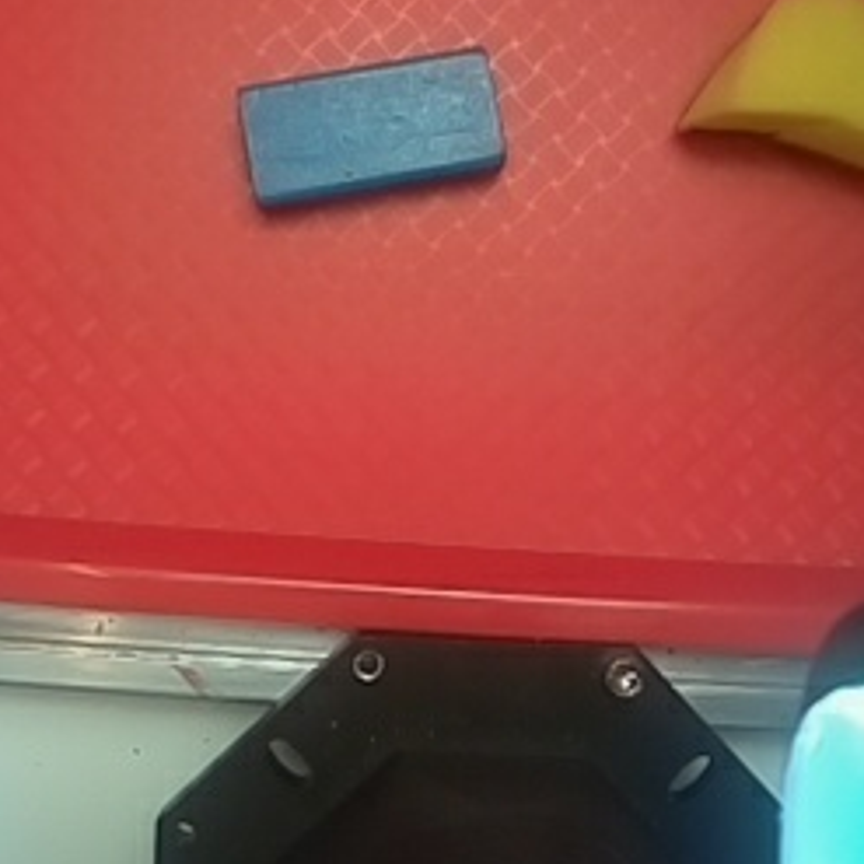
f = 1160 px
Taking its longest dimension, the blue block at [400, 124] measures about 2.4 inches.
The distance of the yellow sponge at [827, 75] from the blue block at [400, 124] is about 4.0 inches.
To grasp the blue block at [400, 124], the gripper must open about 1.2 inches.
